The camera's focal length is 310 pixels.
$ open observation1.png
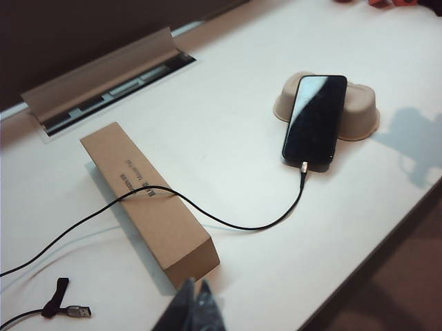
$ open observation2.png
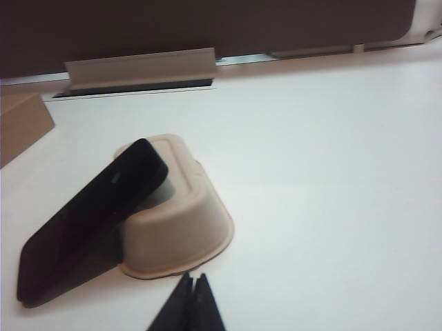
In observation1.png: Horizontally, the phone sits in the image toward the right.
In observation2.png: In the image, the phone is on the left.
